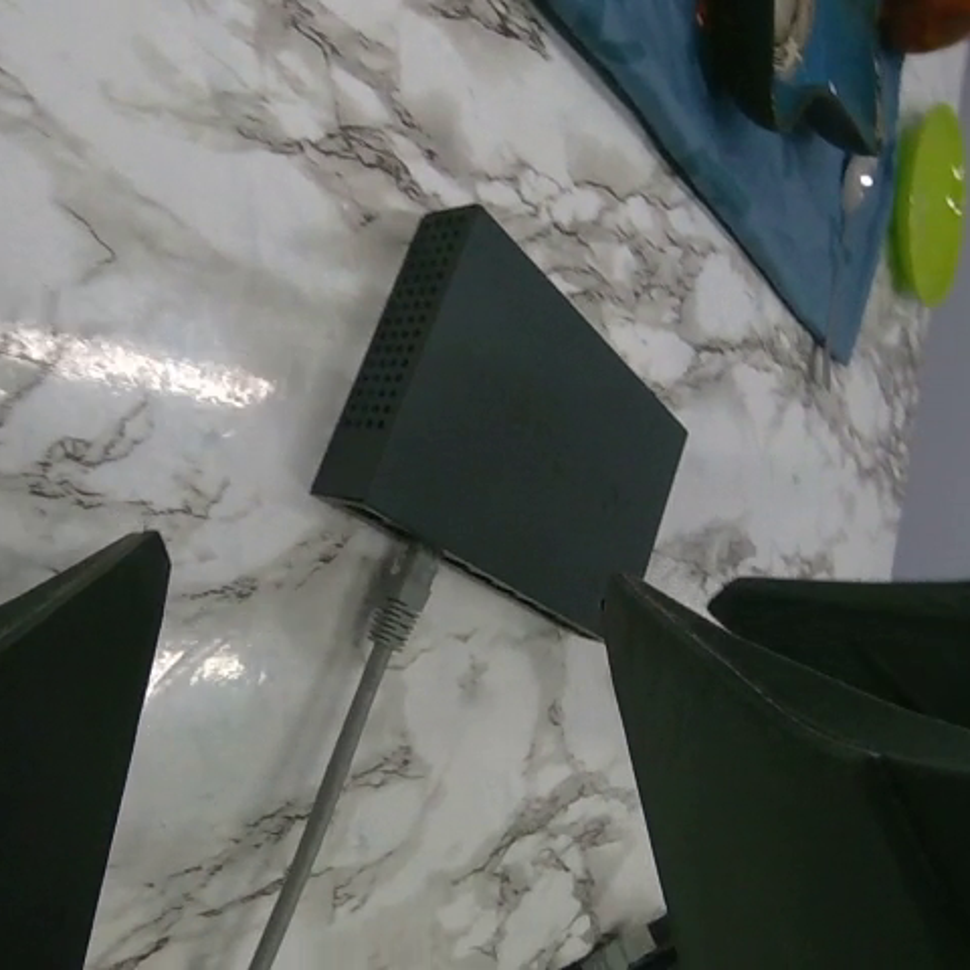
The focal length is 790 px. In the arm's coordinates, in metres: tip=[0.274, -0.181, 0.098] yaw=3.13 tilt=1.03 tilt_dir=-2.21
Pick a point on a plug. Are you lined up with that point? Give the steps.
Plug: pixel (405, 599)
Where the gripper would land if it went straight down: (174, 542)
Offset right in the image ≈ 0.067 m
Offset up in the image ≈ -0.023 m
Image right, in the arm's axes = (cos(yaw), sin(yaw)) = (cos(3.13), sin(3.13)) = (-1.000, 0.012)
Image up, in the arm's axes = (-sin(yaw), cos(yaw)) = (-0.012, -1.000)
Move = offset right · image right + offset up · image up = 0.067 · (-1.000, 0.012) + (-0.023) · (-0.012, -1.000) = (-0.067, 0.024) m
New position = tip + move = (0.274, -0.181) + (-0.067, 0.024) = (0.207, -0.157) m
Distance to move = √((-0.067)² + 0.024²) = 0.071 m
Lined up (within 0.02 m)? 0.071 ≥ 0.02, so no
